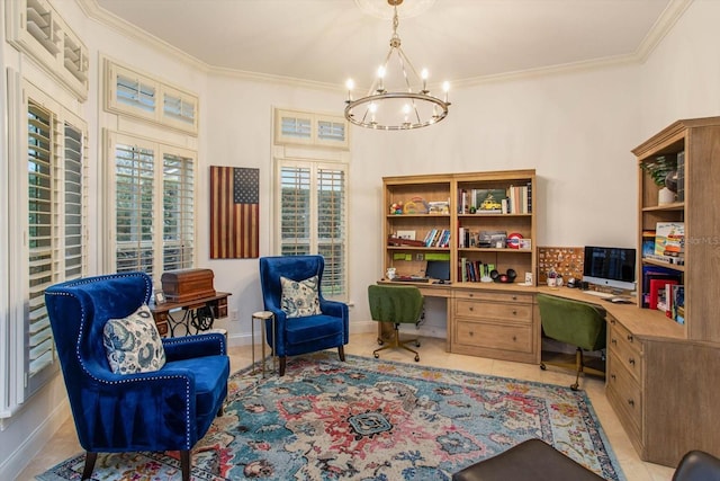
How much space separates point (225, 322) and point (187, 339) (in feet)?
5.73

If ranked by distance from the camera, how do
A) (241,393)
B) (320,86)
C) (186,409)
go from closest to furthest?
(186,409)
(241,393)
(320,86)

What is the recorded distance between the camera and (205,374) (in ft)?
7.84

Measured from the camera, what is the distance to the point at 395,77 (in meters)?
4.48

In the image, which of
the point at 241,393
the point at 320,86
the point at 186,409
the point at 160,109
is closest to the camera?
the point at 186,409

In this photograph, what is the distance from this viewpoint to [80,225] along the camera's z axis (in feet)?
9.68

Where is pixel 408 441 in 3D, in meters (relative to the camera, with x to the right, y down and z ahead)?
(0.33, 1.35, 2.49)

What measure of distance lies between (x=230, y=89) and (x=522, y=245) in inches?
152

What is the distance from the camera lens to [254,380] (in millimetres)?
3467

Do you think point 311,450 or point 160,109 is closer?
point 311,450

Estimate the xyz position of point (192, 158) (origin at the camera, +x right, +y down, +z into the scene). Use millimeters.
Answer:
(-1871, -920, 4145)

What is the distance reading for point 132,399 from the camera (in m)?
2.04

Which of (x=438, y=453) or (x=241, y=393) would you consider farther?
(x=241, y=393)

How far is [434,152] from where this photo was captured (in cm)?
476

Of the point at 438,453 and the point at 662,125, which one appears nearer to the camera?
the point at 438,453

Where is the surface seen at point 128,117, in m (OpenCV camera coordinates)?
(-2.18, -1.16, 3.49)

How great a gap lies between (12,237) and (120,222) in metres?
1.37

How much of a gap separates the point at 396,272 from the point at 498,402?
7.16 feet

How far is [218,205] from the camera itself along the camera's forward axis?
4320mm

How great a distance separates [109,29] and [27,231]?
7.04ft

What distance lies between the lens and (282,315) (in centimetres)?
364

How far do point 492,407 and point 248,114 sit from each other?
4035 mm

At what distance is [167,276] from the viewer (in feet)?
11.4
